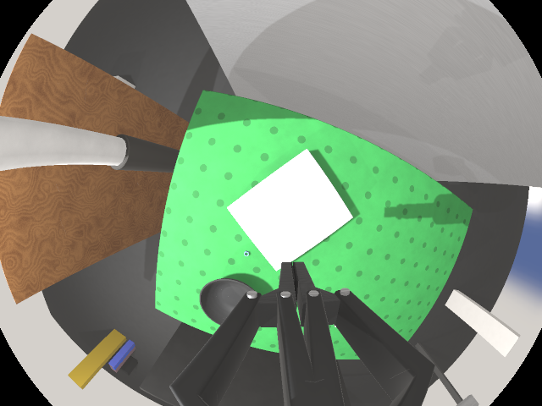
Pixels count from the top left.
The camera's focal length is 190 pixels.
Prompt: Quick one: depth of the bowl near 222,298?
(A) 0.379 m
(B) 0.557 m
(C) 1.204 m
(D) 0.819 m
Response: A

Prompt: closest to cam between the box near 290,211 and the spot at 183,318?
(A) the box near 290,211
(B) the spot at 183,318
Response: A

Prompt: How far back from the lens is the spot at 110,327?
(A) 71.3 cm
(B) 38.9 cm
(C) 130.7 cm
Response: C

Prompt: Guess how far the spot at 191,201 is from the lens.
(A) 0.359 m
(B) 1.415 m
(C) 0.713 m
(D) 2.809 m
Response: A

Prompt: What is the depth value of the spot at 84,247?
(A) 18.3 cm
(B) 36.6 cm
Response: B

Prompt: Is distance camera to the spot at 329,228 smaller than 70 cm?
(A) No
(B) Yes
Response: B

